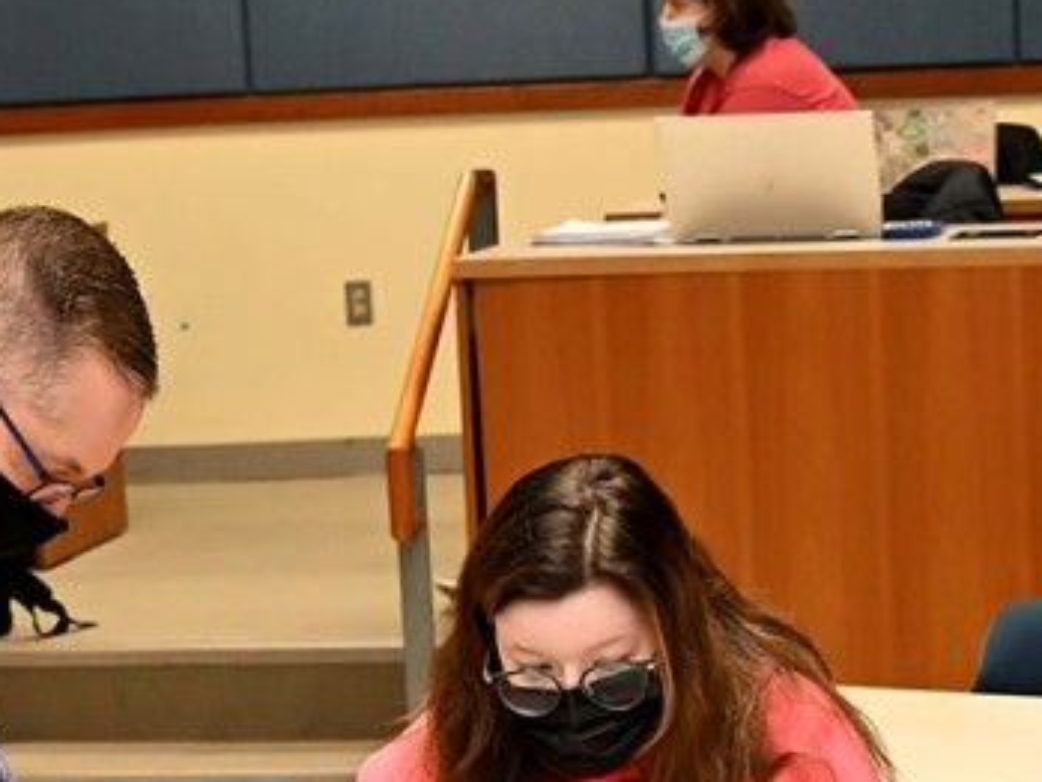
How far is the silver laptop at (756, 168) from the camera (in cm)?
543.8
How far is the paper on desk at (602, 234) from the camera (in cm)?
573.4
